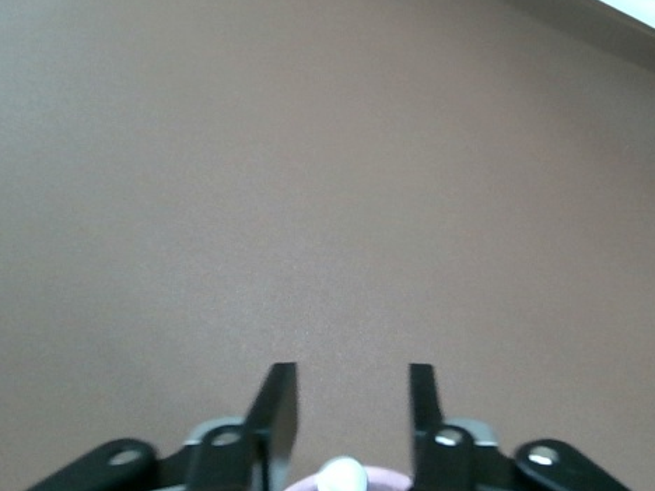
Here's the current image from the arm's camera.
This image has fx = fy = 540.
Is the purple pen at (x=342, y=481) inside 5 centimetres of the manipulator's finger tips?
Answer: yes
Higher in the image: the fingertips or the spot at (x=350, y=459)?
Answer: the fingertips
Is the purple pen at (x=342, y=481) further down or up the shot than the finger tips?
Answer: down
